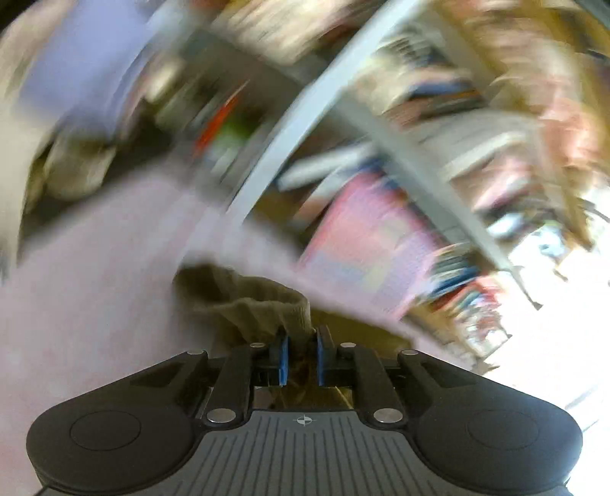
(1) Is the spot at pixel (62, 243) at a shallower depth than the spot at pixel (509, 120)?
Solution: yep
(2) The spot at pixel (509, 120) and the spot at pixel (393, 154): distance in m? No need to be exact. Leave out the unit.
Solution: 0.30
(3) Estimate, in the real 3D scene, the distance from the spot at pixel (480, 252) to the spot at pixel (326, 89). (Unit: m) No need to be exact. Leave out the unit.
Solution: 0.69
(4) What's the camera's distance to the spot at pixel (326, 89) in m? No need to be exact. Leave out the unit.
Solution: 0.43
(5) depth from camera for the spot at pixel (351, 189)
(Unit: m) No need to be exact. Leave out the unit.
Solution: 0.56
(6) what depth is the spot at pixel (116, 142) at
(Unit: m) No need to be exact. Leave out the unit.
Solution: 0.34
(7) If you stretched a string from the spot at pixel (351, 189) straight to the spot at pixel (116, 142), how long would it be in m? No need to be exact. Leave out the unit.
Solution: 0.45
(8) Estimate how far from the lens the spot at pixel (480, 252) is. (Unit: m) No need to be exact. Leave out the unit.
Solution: 0.79
